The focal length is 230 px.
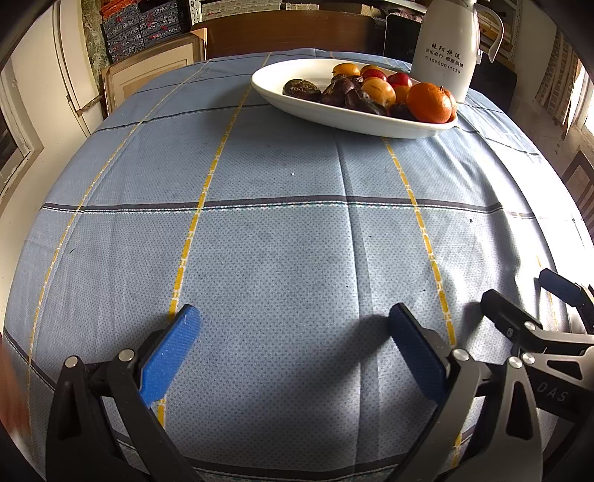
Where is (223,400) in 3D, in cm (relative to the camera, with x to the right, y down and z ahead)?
(-3.4, 7.5, 8.8)

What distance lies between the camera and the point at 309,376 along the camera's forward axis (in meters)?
0.096

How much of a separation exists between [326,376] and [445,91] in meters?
0.260

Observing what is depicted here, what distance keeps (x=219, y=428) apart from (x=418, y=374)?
9.4 cm

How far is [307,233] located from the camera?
0.139 meters

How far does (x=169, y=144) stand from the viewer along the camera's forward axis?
0.201 m

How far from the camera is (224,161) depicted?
0.589 feet

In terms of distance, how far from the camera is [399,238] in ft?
0.450

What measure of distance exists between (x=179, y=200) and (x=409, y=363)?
0.587 ft

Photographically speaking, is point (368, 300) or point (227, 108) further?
point (227, 108)

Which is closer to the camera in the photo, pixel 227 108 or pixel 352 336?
pixel 352 336

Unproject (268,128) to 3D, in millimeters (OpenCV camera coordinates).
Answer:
(-25, -116, 207)

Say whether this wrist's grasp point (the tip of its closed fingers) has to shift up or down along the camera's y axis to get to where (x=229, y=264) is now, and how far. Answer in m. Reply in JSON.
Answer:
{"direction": "up", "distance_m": 0.023}

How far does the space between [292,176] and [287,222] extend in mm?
44

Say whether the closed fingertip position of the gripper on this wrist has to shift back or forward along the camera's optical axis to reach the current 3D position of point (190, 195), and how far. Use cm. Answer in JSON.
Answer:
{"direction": "forward", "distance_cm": 2.9}

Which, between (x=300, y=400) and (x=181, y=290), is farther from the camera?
(x=181, y=290)

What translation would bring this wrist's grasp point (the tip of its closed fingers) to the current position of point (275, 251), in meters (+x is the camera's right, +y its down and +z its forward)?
(-0.011, -0.031, 0.002)

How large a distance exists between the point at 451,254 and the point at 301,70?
1.059ft

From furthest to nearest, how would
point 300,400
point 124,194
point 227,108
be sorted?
point 227,108
point 124,194
point 300,400

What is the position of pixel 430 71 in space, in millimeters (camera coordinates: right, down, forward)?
(278, -352, 300)

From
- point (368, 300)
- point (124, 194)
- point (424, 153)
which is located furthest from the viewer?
point (424, 153)

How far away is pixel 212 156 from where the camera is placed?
185mm

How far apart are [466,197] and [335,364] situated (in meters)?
0.180

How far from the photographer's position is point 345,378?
94mm

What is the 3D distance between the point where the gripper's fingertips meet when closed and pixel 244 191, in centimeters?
8.6

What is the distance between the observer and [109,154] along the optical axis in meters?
0.204

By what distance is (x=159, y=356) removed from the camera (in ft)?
0.221
